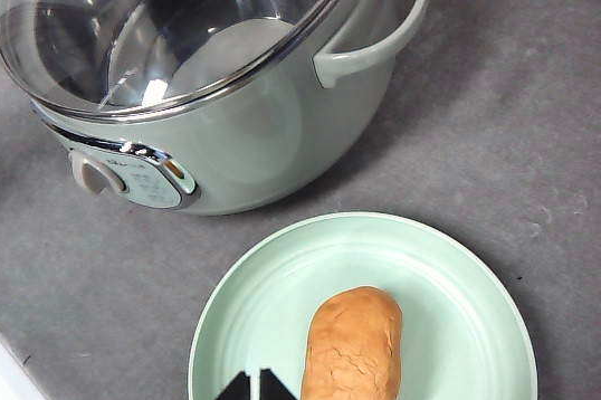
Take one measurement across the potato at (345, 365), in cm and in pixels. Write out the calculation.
Physical size ≈ 5.0 cm
Opposite edges: (306, 360), (400, 373)
Size in the image = √((400 − 306)² + (373 − 360)²) = 95 px
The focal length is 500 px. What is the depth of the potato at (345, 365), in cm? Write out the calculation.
Depth = focal length × physical size / size in the image = 500 × 5.0 / 95 = 26.3 cm
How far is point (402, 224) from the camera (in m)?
0.316
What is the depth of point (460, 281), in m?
0.304
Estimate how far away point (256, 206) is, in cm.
34.8
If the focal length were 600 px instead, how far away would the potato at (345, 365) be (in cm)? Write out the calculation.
Depth = focal length × physical size / size in the image = 600 × 5.0 / 95 = 31.6 cm
